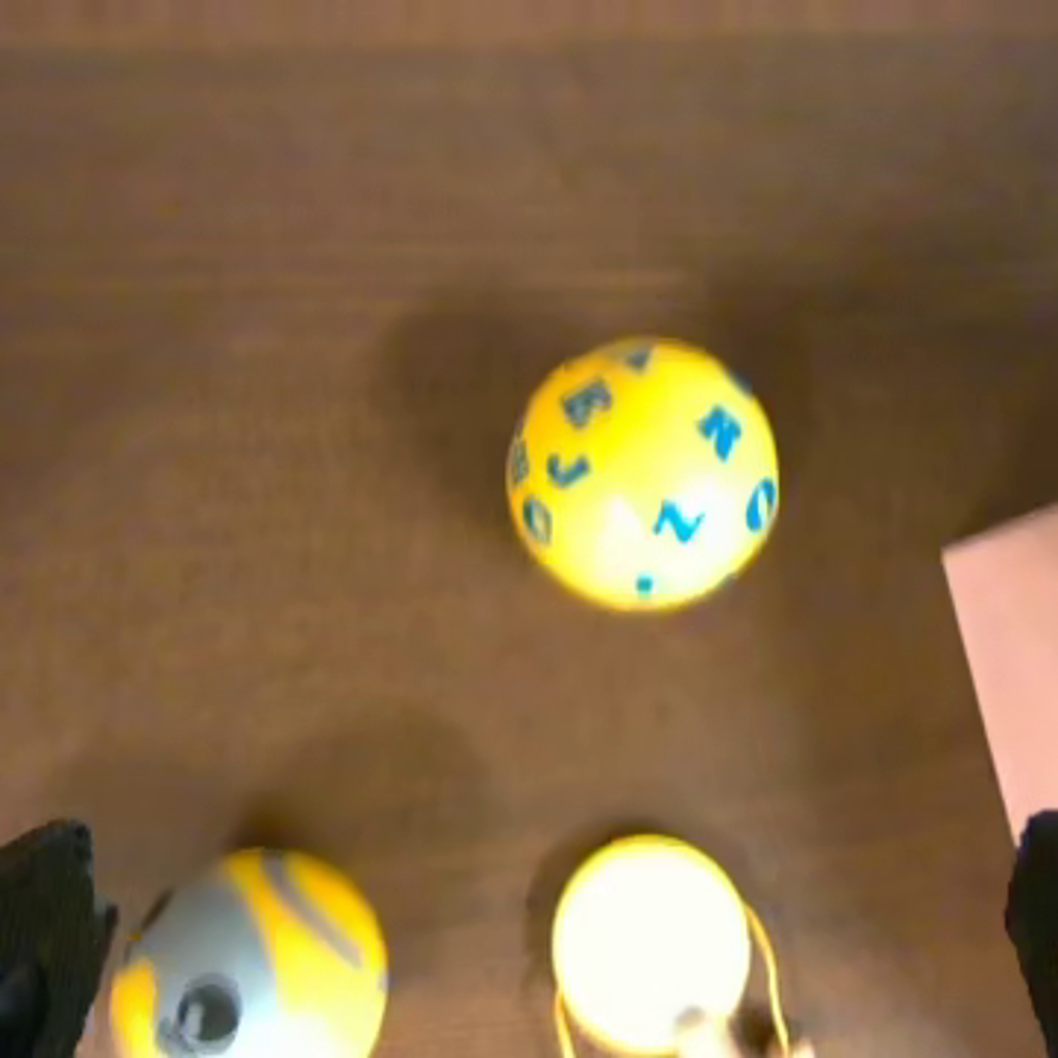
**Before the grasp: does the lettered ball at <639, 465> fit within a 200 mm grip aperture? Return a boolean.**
True

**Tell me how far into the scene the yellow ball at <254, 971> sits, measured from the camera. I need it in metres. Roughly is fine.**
0.19 m

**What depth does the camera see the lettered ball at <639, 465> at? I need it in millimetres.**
215 mm

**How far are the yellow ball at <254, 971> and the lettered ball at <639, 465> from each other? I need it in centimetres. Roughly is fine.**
13 cm

